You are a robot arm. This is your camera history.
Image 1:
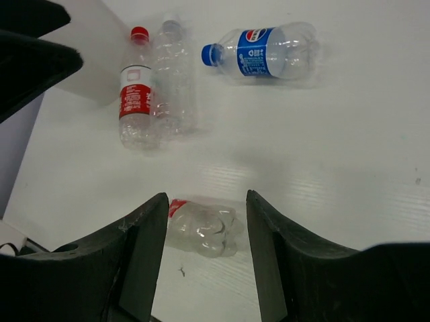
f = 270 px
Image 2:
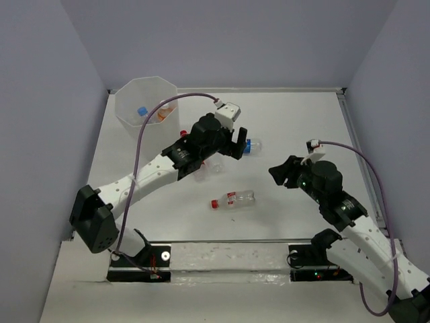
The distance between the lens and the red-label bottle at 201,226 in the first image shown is 29.2 cm.
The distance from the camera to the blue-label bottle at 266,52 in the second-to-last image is 31.0 cm.
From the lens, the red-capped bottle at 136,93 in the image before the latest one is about 41.0 cm away.
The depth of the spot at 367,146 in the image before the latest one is 28.2 cm.
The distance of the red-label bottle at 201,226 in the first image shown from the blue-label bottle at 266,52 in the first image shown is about 21.4 cm.
